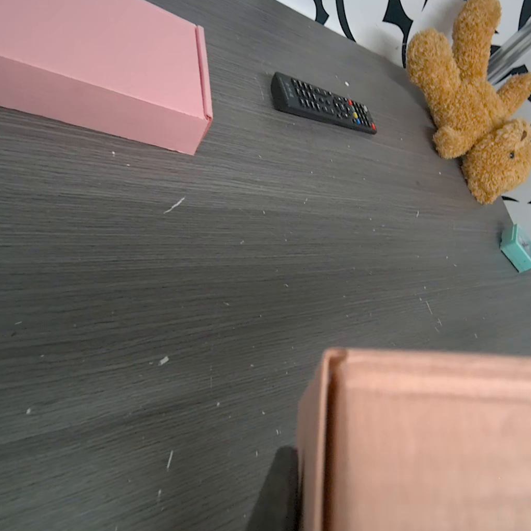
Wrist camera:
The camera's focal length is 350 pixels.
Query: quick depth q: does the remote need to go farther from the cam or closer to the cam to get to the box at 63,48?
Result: closer
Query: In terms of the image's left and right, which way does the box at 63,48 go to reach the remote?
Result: right
